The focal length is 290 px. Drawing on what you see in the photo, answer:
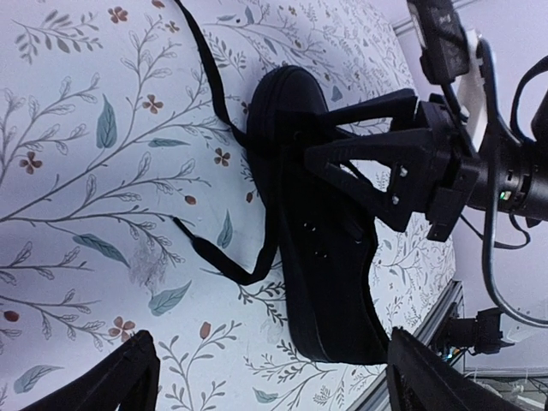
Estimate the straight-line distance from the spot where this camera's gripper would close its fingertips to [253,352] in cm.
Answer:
11.4

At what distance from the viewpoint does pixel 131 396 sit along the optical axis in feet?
0.247

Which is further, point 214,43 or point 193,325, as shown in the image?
point 214,43

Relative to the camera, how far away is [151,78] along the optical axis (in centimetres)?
17.6

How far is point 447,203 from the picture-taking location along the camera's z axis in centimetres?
14.6

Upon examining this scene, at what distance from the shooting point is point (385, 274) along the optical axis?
34.4cm

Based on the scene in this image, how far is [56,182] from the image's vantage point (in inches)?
5.00

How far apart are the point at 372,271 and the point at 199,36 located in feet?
0.989

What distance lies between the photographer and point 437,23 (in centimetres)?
11.2

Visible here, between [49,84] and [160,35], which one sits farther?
[160,35]

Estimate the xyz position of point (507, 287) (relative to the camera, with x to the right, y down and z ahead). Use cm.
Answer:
(61.7, 22.4, 56.9)

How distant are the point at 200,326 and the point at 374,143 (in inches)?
6.01

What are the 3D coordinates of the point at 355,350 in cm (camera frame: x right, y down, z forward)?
(6.3, 11.1, 19.2)

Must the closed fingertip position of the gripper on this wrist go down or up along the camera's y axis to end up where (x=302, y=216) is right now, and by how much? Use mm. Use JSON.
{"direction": "up", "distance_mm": 42}

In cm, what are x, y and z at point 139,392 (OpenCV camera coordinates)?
(-4.5, 6.5, 7.8)

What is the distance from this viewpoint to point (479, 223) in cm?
60.8

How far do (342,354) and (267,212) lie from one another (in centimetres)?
12.2

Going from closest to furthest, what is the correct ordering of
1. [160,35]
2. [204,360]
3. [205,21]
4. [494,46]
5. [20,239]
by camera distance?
[20,239]
[204,360]
[160,35]
[205,21]
[494,46]

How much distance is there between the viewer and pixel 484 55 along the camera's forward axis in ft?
0.351

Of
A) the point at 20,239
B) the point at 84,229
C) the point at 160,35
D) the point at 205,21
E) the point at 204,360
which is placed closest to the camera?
the point at 20,239

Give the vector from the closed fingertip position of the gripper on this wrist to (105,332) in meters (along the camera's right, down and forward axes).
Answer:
(-0.090, 0.019, 0.036)

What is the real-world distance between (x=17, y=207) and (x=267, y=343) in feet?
0.614

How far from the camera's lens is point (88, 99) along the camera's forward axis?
0.474 feet

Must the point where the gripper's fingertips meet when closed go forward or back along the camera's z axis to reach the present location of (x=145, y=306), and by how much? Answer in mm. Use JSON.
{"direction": "forward", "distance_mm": 56}

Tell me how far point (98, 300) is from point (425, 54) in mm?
221

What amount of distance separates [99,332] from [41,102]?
0.434ft
